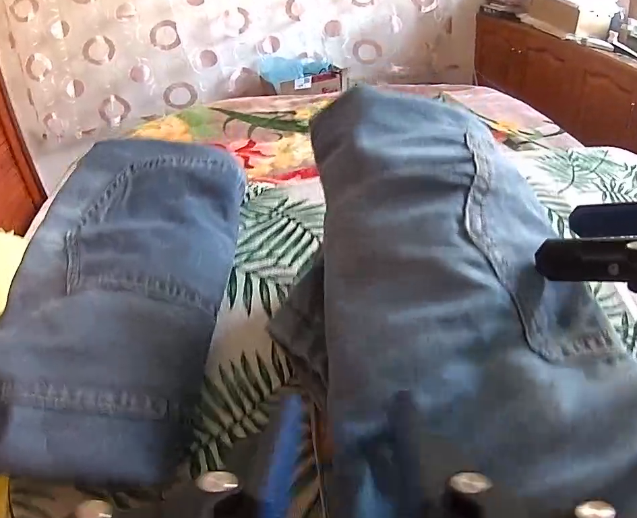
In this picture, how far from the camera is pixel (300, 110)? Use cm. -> 116.9 cm.
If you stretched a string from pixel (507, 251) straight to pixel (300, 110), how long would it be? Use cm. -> 111.0 cm.
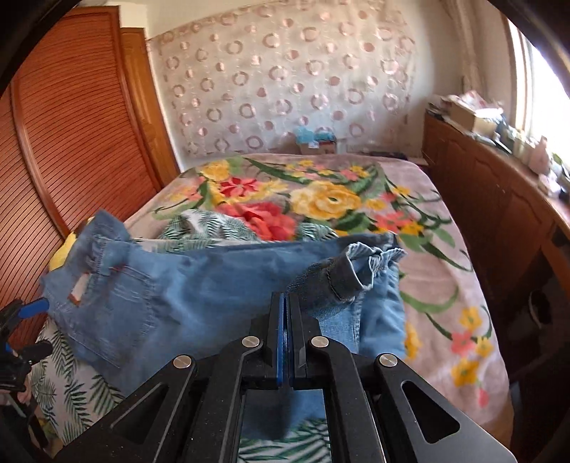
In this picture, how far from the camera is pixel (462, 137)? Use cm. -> 96.5 cm.
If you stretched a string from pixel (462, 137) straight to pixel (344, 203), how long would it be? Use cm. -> 102.9 cm.
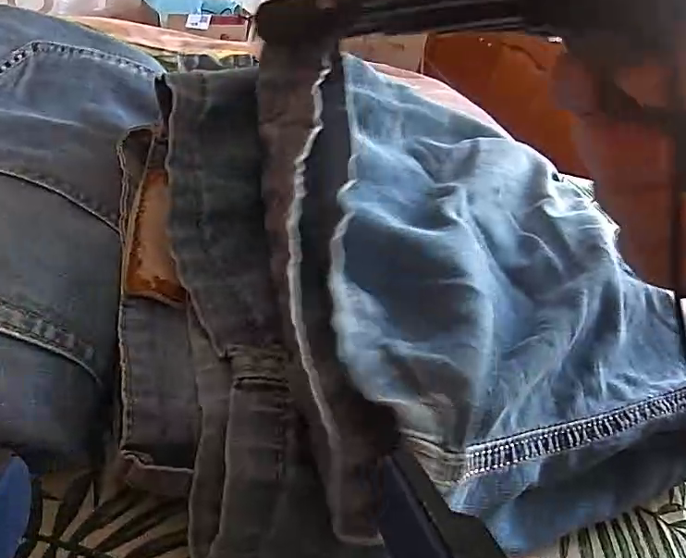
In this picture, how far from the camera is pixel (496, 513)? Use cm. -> 17.5 cm.
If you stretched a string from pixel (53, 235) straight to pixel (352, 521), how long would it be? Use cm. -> 13.0 cm.
